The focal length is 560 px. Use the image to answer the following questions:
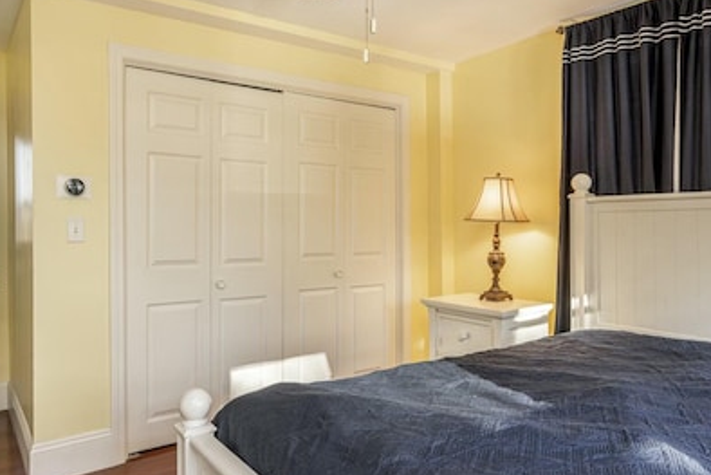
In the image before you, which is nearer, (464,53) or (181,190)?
(181,190)

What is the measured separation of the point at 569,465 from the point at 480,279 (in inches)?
103

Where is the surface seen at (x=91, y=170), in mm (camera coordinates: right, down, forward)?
(-1257, -316, 2649)

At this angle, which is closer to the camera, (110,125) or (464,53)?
(110,125)

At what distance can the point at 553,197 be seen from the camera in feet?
10.4

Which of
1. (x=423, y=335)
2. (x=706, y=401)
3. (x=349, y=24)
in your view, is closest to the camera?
(x=706, y=401)

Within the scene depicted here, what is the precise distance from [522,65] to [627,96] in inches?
30.0

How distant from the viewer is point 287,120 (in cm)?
330

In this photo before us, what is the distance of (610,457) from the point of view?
1066 mm

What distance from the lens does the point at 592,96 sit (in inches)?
114

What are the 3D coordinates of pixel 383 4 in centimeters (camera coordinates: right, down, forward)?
(14, -117, 283)

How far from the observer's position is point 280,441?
133cm

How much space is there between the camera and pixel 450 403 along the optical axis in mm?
1444

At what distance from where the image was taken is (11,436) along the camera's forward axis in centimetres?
307

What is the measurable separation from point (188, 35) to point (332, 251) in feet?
4.82

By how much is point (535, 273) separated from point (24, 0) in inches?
118

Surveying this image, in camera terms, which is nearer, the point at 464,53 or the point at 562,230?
the point at 562,230

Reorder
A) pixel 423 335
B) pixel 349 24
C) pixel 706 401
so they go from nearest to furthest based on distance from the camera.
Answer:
pixel 706 401 → pixel 349 24 → pixel 423 335

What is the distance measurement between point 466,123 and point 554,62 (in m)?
0.73

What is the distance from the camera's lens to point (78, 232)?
2.61m

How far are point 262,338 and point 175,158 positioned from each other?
1.11 metres

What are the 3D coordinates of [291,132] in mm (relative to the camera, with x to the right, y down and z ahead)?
(-381, -619, 3310)

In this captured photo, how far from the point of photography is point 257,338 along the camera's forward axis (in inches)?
125
